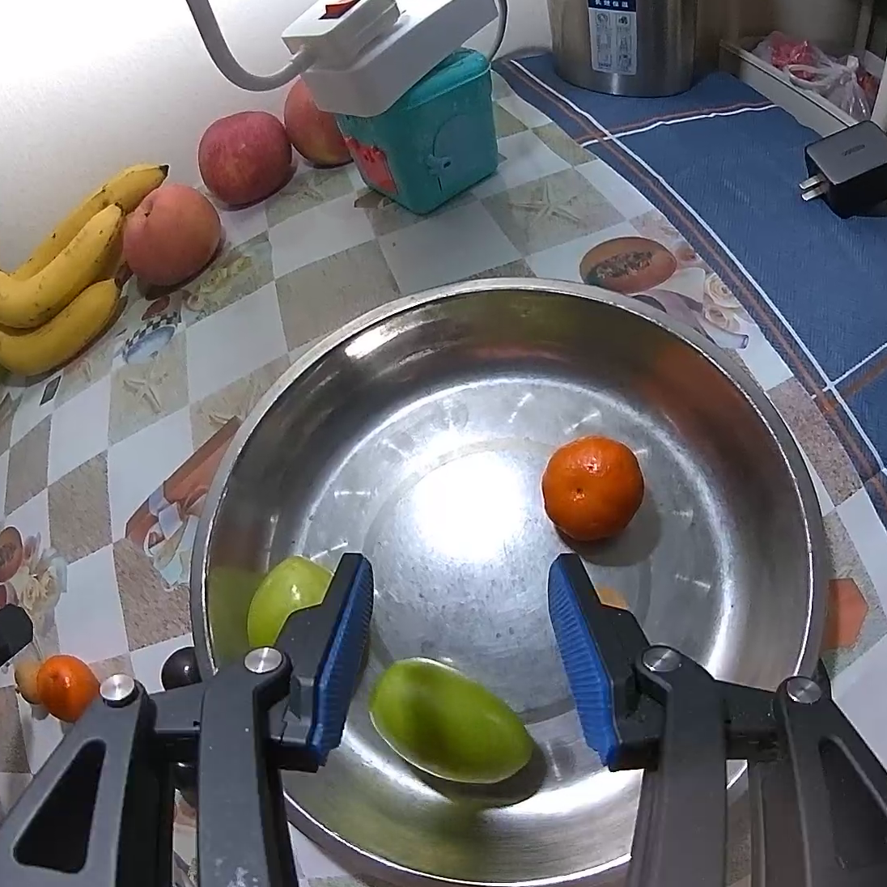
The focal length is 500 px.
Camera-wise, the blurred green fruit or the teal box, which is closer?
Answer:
I'd say the blurred green fruit.
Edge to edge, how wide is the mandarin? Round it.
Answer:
Close to 0.04 m.
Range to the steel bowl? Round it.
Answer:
0.20 m, roughly.
